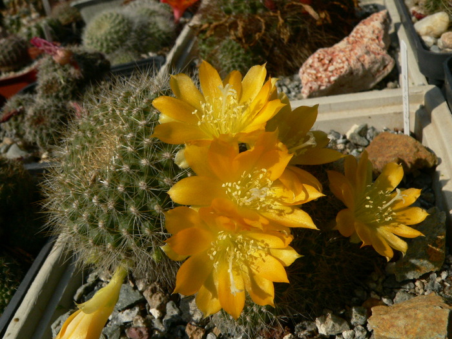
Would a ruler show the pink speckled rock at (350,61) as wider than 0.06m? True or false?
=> false
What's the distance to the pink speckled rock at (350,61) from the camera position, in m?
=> 0.413m
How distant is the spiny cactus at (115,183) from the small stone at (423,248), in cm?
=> 13.6cm
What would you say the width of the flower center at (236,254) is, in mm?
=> 22mm
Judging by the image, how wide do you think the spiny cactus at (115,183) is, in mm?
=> 57mm
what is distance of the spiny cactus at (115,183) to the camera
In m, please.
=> 0.278m
